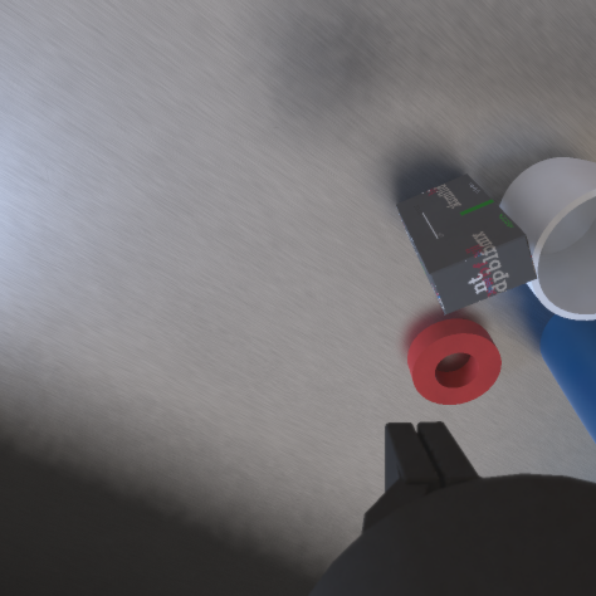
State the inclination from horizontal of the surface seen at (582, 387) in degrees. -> 88°.
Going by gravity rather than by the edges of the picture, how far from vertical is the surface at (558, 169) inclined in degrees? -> 6°.
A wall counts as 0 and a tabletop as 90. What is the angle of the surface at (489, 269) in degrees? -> 90°.
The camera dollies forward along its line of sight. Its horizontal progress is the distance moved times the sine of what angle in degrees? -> 30°.
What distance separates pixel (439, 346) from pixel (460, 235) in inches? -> 4.7 in.
